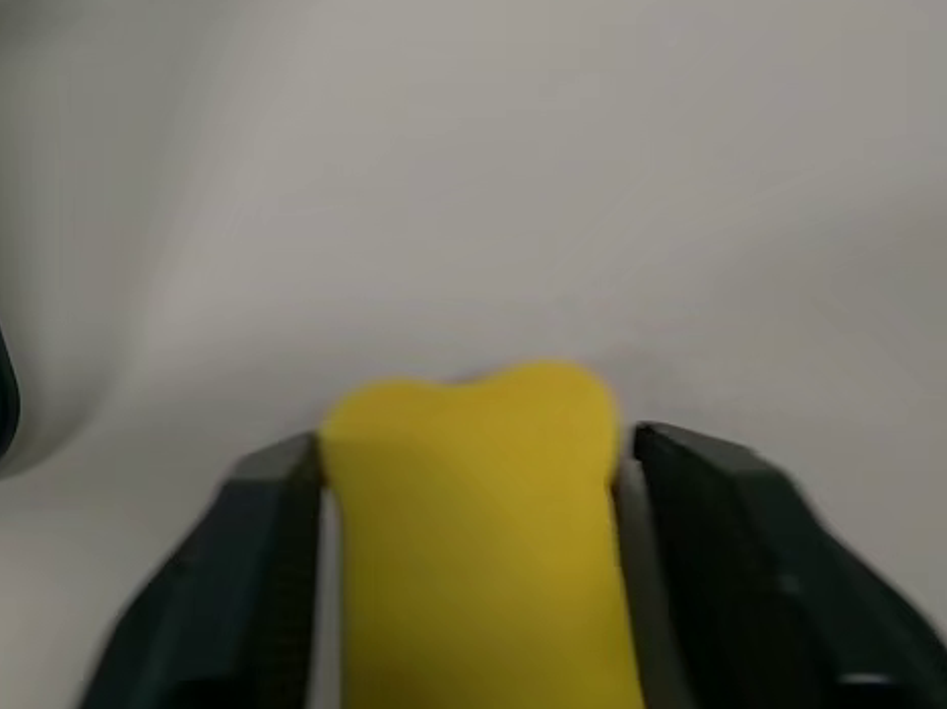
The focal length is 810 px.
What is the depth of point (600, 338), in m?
0.114
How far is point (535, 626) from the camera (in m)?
0.086
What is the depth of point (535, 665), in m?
0.084
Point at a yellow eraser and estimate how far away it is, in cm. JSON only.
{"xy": [476, 592], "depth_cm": 8.8}
